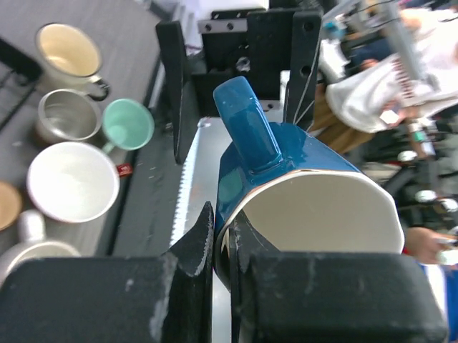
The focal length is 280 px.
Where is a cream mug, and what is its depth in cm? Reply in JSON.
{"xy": [70, 57], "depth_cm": 45.7}
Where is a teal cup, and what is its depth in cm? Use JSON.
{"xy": [127, 123], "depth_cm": 52.5}
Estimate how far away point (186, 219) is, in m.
0.58
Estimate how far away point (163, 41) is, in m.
0.24
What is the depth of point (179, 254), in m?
0.08
